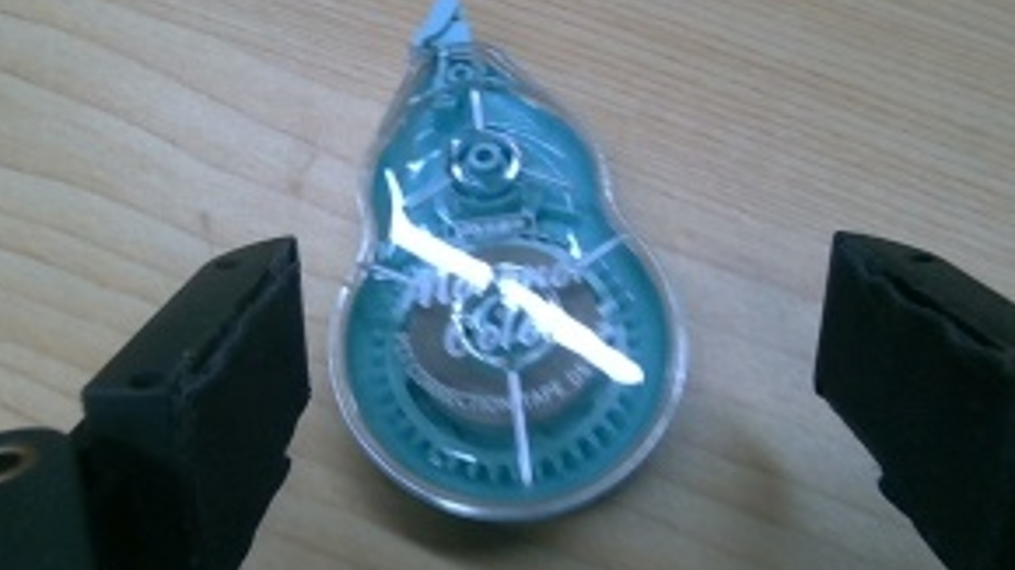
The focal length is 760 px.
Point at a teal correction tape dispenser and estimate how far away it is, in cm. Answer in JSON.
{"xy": [509, 361], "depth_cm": 10.7}
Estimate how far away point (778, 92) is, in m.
0.149
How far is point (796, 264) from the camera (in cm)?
13.1
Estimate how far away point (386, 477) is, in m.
0.115
